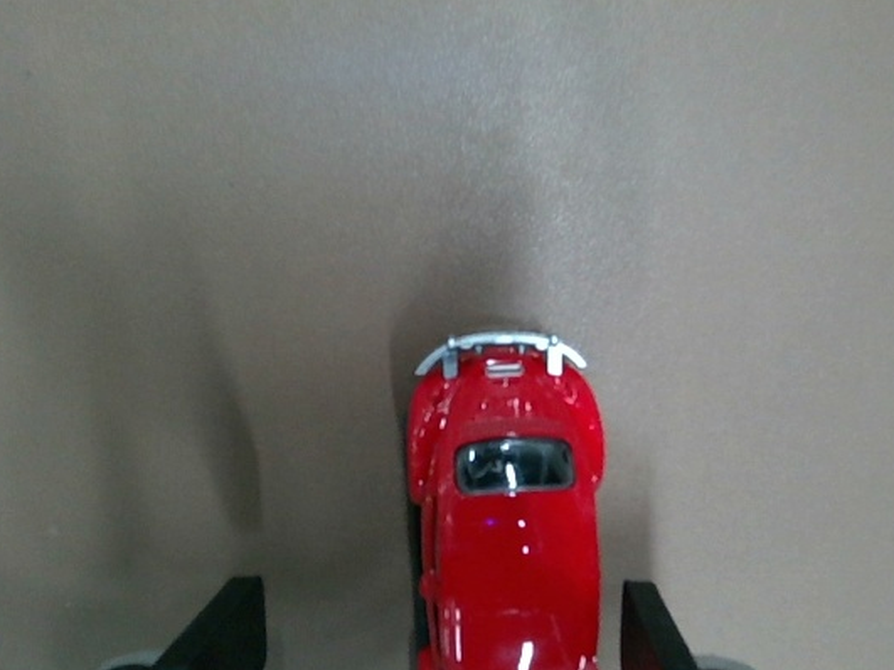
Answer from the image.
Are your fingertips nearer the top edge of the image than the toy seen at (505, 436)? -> nope
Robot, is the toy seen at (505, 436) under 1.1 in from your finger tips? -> nope
